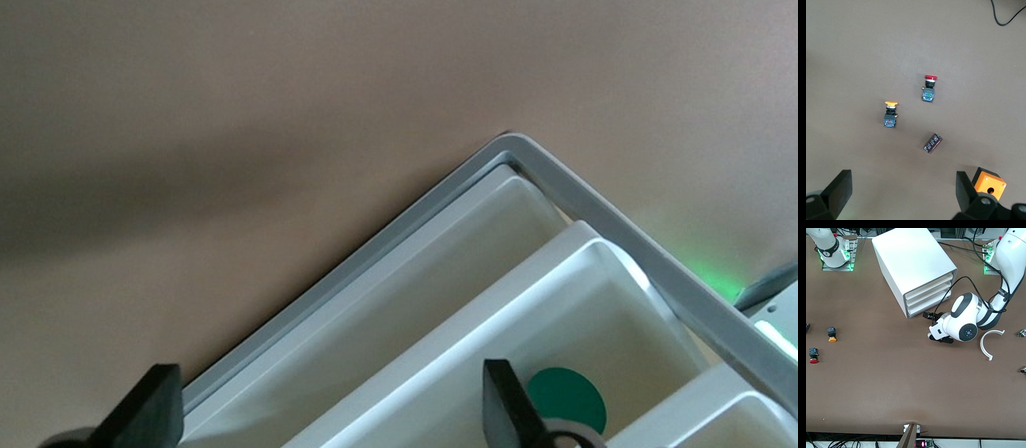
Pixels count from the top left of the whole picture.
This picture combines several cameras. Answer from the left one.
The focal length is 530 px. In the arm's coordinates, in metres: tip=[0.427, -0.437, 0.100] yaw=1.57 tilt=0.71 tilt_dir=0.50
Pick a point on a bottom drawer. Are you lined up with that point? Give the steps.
Bottom drawer: pixel (377, 328)
Where the gripper would land if lowered straight down: (255, 176)
Gap right in the picture: about 0.043 m
Gap up in the picture: about -0.088 m
Picture right, in the arm's axes = (cos(yaw), sin(yaw)) = (cos(1.57), sin(1.57)) = (0.001, 1.000)
Picture up, in the arm's axes = (-sin(yaw), cos(yaw)) = (-1.000, 0.001)
Move = gap right * picture right + gap up * picture up = 0.043 * (0.001, 1.000) + (-0.088) * (-1.000, 0.001) = (0.088, 0.043) m
New position = tip + move = (0.427, -0.437) + (0.088, 0.043) = (0.515, -0.394) m
Distance to move = sqrt(0.088^2 + 0.043^2) = 0.098 m
Lined up (within 0.02 m)? 0.098 >= 0.02, so no
